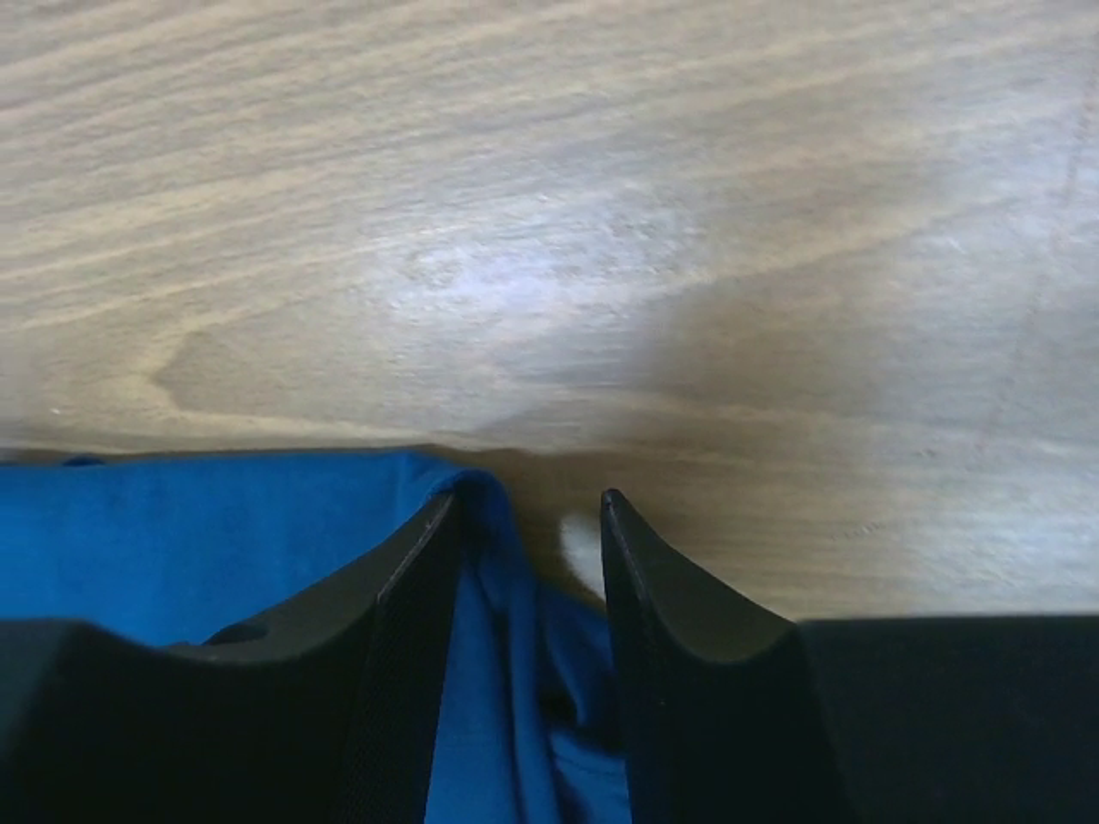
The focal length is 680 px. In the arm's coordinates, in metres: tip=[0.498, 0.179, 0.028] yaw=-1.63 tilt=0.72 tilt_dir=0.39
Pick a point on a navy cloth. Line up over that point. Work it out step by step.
Navy cloth: at (162, 550)
Going straight down, the gripper lands at: (542, 491)
Error right in the image ≈ -0.105 m
Error up in the image ≈ -0.023 m
Image right, in the arm's axes = (cos(yaw), sin(yaw)) = (cos(-1.63), sin(-1.63)) = (-0.059, -0.998)
Image up, in the arm's axes = (-sin(yaw), cos(yaw)) = (0.998, -0.059)
Move = error right × image right + error up × image up = -0.105 × (-0.059, -0.998) + (-0.023) × (0.998, -0.059) = (-0.017, 0.106) m
Goal = tip + move = (0.498, 0.179) + (-0.017, 0.106) = (0.481, 0.285) m
Length of the move = √((-0.017)² + 0.106²) = 0.107 m
Already lined up (within 0.02 m)? 0.107 ≥ 0.02, so no
